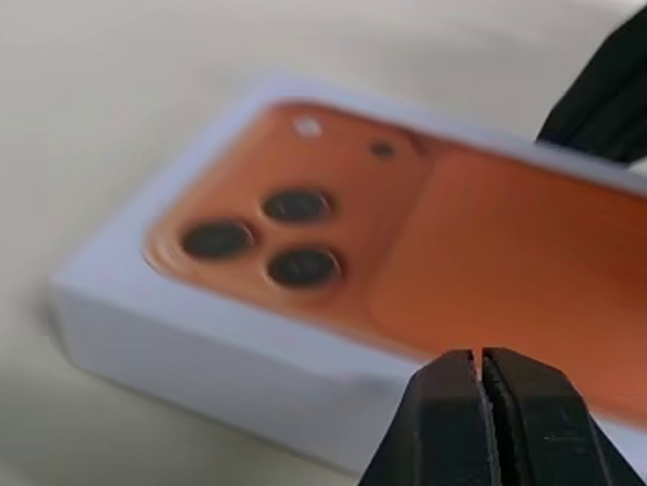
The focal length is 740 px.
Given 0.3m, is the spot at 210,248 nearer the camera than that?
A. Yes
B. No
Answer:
A
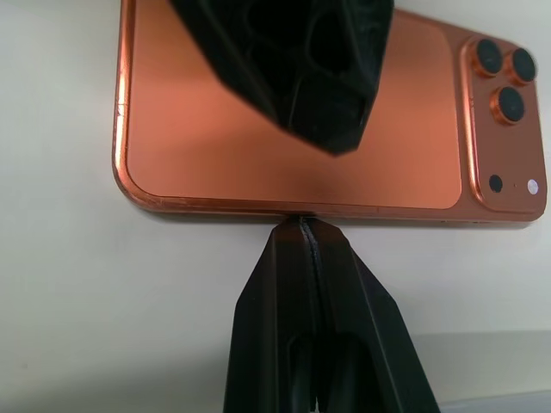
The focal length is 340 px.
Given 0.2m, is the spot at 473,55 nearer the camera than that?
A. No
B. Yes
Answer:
B
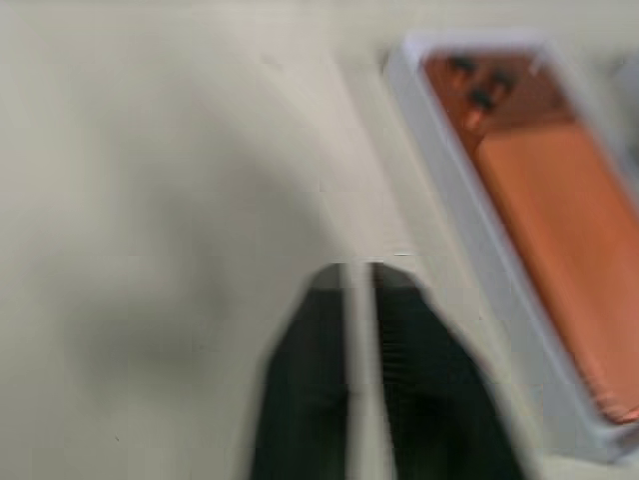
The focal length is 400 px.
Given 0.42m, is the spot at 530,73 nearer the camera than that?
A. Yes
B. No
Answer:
A
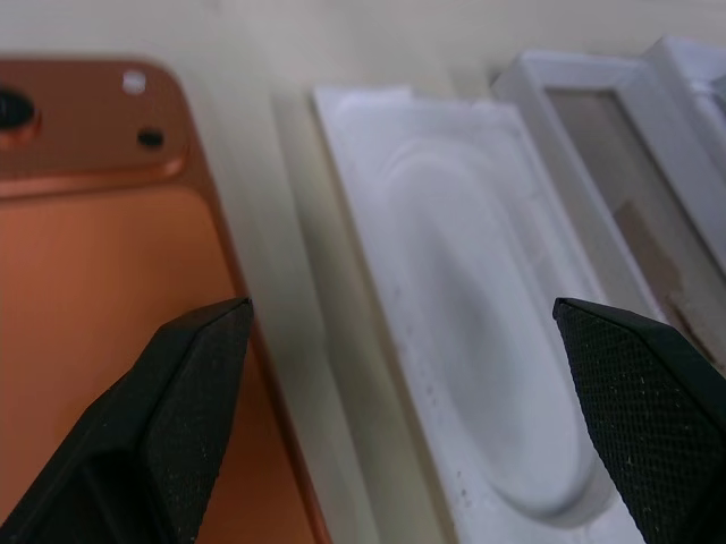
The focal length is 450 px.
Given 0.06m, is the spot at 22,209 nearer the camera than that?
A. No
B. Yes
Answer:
A
